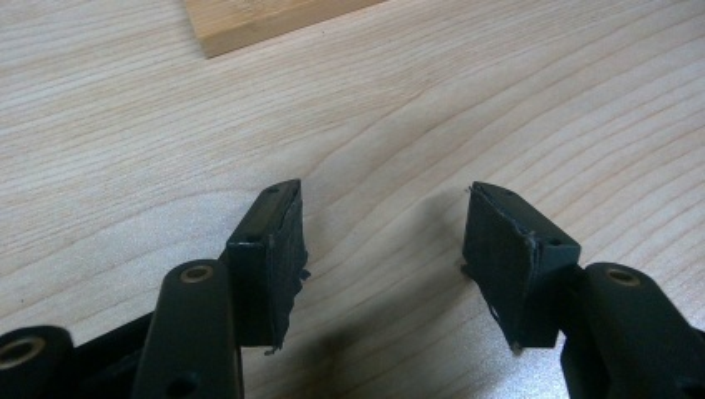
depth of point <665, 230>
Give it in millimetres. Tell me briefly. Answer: 112mm from the camera.
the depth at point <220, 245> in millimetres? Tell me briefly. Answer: Maybe 110mm.
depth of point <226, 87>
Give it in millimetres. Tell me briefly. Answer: Roughly 131mm.
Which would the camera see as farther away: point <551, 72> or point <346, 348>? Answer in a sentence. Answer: Point <551, 72> is further away.
